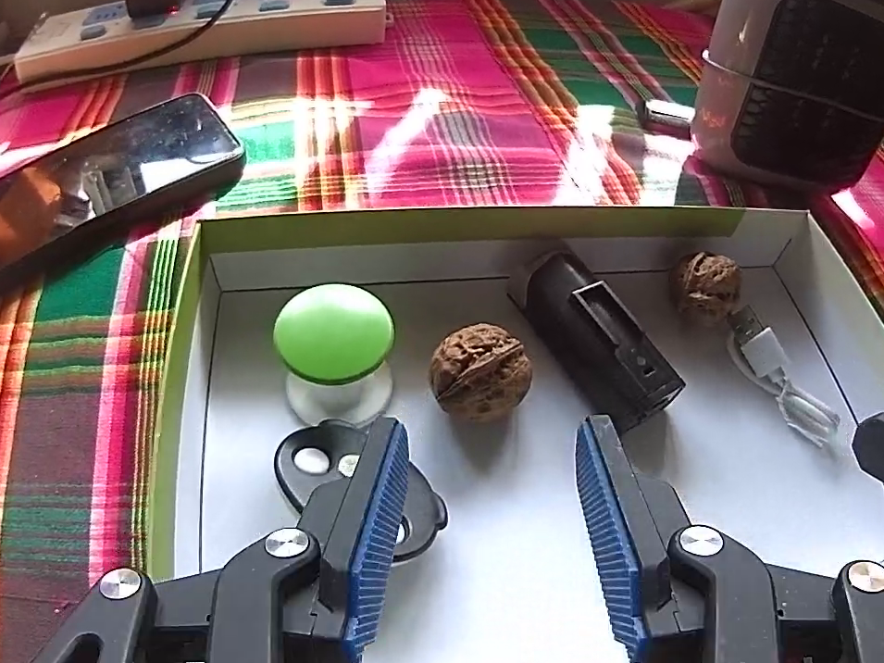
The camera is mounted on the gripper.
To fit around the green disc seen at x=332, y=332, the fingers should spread 34 mm.
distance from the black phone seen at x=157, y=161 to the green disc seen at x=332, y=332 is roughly 143 mm
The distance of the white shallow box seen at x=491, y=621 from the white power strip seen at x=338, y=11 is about 326 mm.
